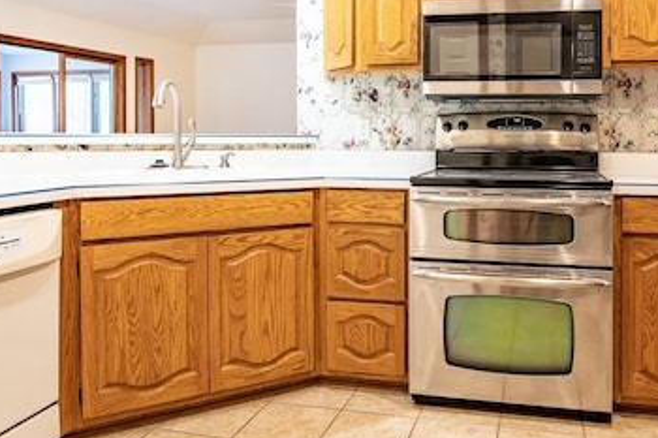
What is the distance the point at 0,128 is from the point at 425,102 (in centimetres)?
435

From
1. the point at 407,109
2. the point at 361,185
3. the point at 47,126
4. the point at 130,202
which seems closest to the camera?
the point at 130,202

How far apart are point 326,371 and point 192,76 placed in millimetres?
6124

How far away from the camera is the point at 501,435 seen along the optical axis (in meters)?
2.28

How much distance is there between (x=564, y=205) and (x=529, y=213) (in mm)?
125

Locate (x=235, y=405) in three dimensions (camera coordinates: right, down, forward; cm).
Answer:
(-35, 70, 251)

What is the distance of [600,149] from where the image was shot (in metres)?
2.91

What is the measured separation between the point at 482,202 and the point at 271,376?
1045mm

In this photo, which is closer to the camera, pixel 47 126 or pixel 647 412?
pixel 647 412

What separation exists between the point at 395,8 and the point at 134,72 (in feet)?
16.4

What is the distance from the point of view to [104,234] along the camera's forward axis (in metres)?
2.13

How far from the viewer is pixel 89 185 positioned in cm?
210

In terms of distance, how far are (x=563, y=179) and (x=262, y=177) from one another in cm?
113

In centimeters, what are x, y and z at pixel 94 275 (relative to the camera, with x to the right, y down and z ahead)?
(-77, 18, 214)

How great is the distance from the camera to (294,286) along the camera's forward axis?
2.58 m

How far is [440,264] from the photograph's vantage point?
2.47 metres

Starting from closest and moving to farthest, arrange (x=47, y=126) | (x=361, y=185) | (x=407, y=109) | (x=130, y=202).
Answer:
(x=130, y=202), (x=361, y=185), (x=407, y=109), (x=47, y=126)

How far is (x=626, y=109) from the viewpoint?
2.88m

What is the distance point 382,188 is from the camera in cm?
256

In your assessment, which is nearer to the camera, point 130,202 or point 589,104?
point 130,202

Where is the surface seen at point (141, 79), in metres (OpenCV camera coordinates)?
(-2.12, -1.58, 7.21)

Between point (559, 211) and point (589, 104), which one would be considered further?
point (589, 104)

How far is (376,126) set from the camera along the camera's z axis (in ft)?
10.3
